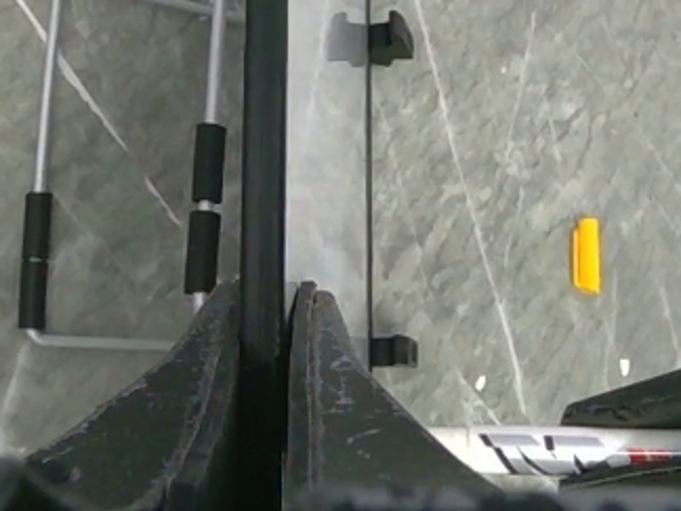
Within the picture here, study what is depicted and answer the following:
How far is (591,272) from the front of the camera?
51.2 cm

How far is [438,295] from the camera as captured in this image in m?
0.461

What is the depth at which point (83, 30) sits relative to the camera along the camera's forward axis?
1.239ft

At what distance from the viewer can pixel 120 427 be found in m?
0.089

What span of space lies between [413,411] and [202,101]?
17.8cm

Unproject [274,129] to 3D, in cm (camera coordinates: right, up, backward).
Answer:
(-0.9, 1.7, -12.0)

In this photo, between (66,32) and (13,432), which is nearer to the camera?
(13,432)

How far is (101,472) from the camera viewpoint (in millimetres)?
77

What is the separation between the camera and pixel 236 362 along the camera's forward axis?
0.371ft

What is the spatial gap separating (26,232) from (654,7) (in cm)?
42.4

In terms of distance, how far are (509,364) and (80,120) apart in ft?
0.822

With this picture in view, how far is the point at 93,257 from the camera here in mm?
370

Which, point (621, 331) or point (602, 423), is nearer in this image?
point (602, 423)

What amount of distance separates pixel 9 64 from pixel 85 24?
0.038 meters

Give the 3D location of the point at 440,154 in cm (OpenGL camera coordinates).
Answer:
(5.2, 5.3, -47.3)

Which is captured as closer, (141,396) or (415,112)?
(141,396)

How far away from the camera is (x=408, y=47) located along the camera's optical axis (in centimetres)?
43.5
